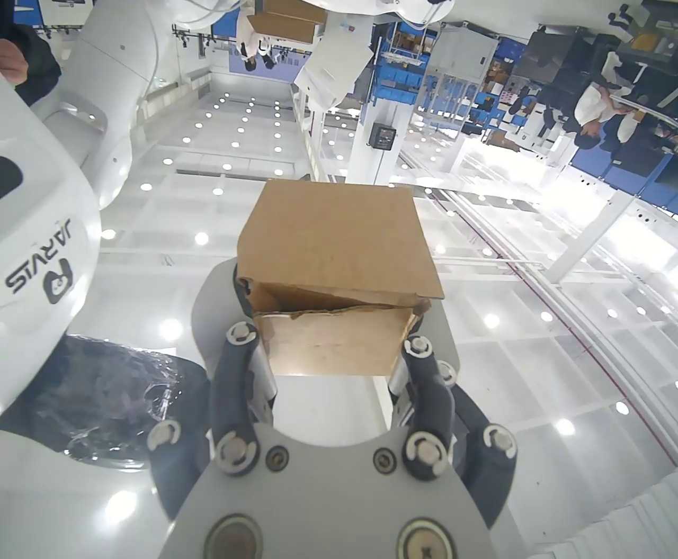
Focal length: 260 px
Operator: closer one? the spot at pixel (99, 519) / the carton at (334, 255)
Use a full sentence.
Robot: Out of the spot at pixel (99, 519) and the carton at (334, 255), closest to the camera is the carton at (334, 255).
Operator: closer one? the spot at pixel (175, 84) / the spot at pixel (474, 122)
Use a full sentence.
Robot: Out of the spot at pixel (175, 84) and the spot at pixel (474, 122), closest to the camera is the spot at pixel (474, 122).
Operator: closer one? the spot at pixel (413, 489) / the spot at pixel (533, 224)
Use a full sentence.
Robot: Out of the spot at pixel (413, 489) and the spot at pixel (533, 224), closest to the camera is the spot at pixel (413, 489).
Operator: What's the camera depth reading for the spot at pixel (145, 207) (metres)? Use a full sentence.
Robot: By my estimate, the spot at pixel (145, 207) is 6.96m from the camera.
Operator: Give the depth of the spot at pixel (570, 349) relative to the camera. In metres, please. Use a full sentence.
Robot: From the viewpoint of this photo, the spot at pixel (570, 349) is 6.73m away.
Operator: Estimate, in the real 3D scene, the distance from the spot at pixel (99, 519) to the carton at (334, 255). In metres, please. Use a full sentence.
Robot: Going straight from the spot at pixel (99, 519) to the carton at (334, 255) covers 5.17m.
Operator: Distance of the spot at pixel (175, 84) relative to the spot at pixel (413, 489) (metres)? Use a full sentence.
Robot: The straight-line distance between the spot at pixel (413, 489) and the spot at pixel (175, 84) is 10.62m.
